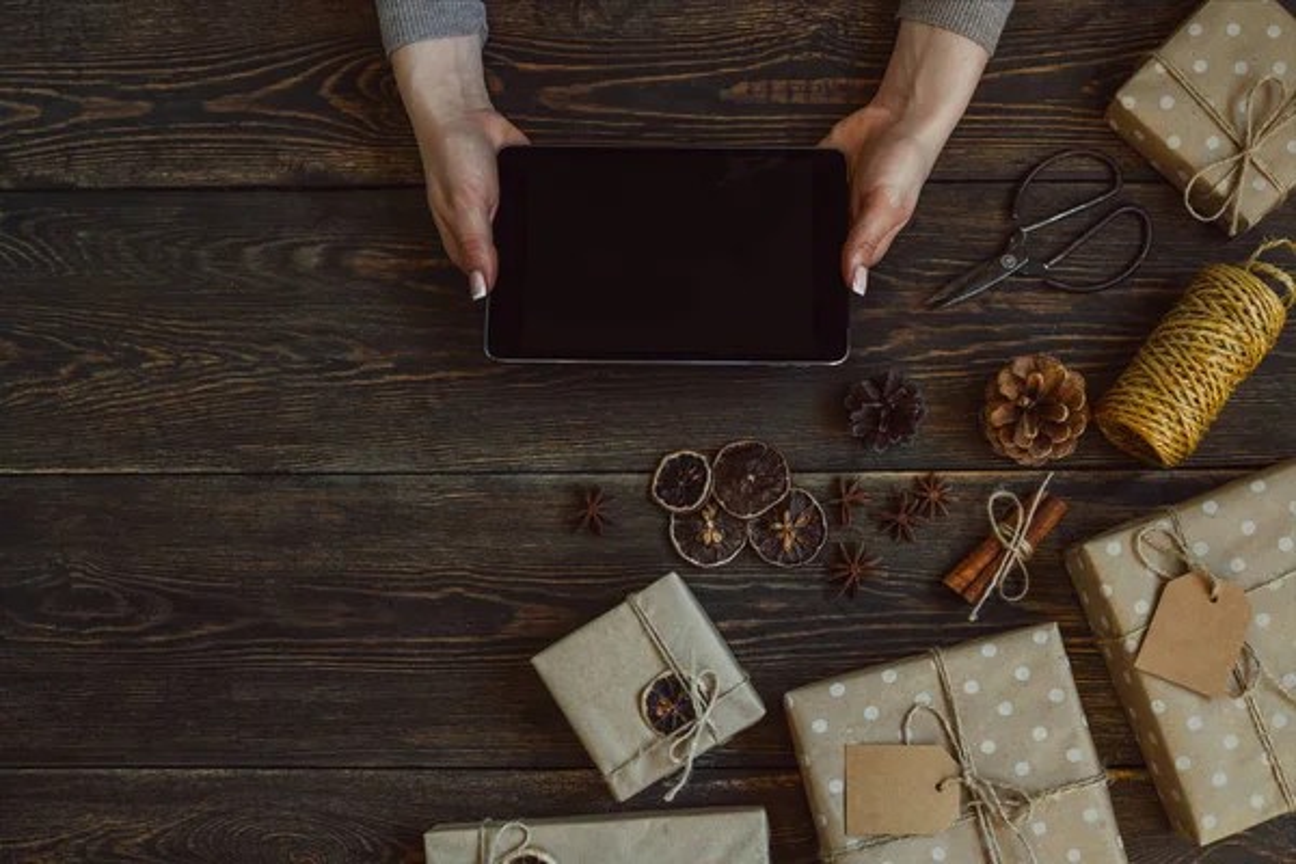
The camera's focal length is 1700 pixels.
Prompt: how big is the white twine bow at <1011, 545> lengthwise
Tell me briefly.
Response: 9.4 cm, roughly.

Prompt: how big is the tablet lengthwise
Tell me briefly.
Response: 19.4 cm, roughly.

Prompt: how big is the metal scissors lengthwise
Tell me briefly.
Response: 13.5 cm, roughly.

Prompt: Work out how far the blank brown tag at <1197, 636> is from the white twine bow at <1011, 545>. Tell me briefly.
Response: Somewhere around 11.3 cm.

Prompt: how wide would u say the metal scissors is
Tell me briefly.
Response: Somewhere near 7.2 cm.

Prompt: Give me the range from the camera to the kraft paper gift box at <646, 683>. Tell me briefly.
Response: Depth: 96.3 cm.

Prompt: How far is the blank brown tag at <1197, 636> from where the picture was taken? Tell me briefly.
Response: Depth: 94.0 cm.

Prompt: 4 cm: is the blank brown tag at <1197, 636> wider than that?
Response: Yes

